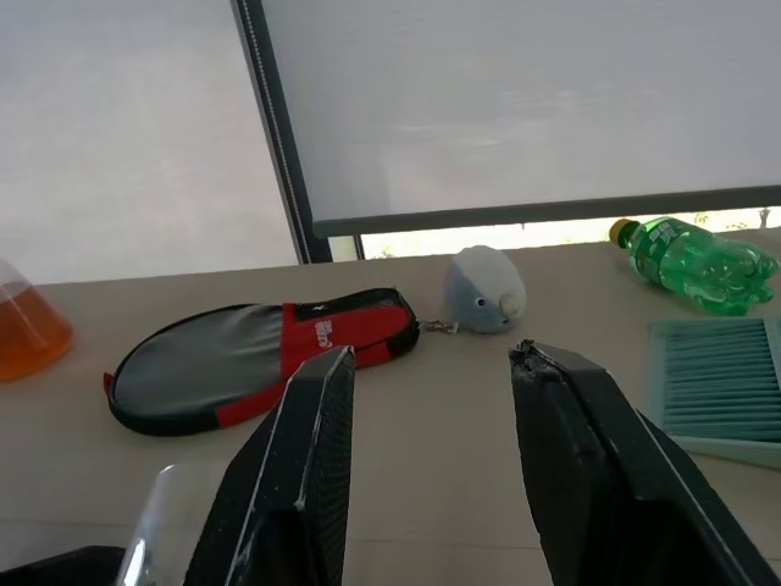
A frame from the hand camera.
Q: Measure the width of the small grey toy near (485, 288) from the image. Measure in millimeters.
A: 71 millimeters
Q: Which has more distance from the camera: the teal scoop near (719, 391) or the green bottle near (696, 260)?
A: the green bottle
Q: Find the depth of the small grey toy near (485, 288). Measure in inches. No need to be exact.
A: 16 inches
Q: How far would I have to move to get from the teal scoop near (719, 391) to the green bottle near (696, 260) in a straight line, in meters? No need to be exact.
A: 0.14 meters
